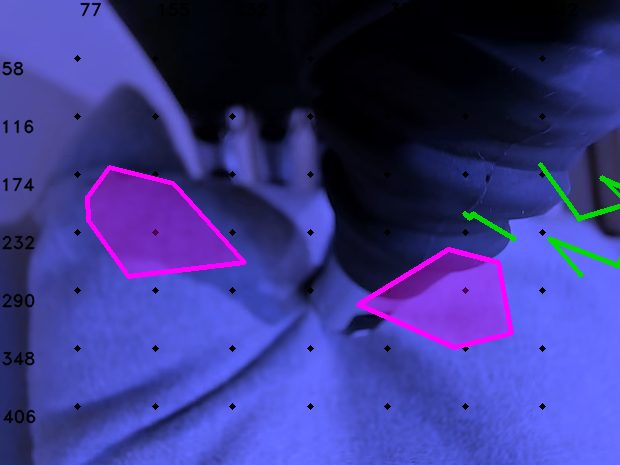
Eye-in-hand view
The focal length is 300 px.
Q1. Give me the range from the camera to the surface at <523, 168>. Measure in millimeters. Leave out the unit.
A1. 68

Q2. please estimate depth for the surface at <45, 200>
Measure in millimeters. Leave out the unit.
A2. 97

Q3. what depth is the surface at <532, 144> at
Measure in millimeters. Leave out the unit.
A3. 63

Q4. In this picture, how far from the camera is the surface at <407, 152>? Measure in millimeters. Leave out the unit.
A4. 67

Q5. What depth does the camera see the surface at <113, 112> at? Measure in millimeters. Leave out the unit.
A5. 107

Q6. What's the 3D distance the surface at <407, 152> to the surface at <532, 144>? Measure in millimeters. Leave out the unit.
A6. 25

